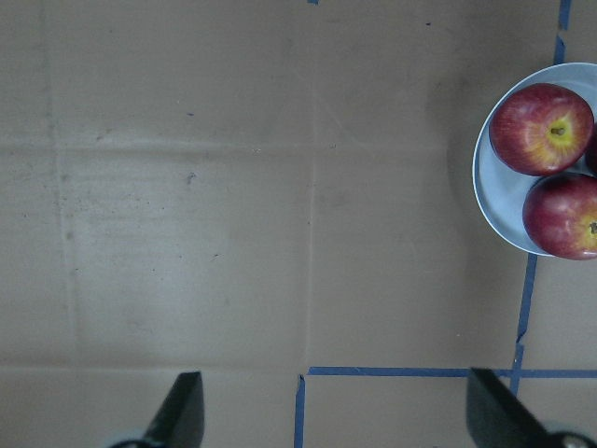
For this image, determine the depth of the surface at (385, 34).
1) 40.4 cm 2) 22.2 cm
1)
distance camera the surface at (26, 311)
1) 64.5 cm 2) 45.4 cm
2)
what's the real distance the surface at (435, 79) to the surface at (438, 70)
I need it in cm.
0.9 cm
How far off is the surface at (524, 44) from whoever took this picture?
1) 40.7 cm 2) 18.8 cm 3) 88.1 cm
1)
The surface at (398, 39) — depth?
1) 40.5 cm 2) 20.5 cm 3) 80.1 cm
1)
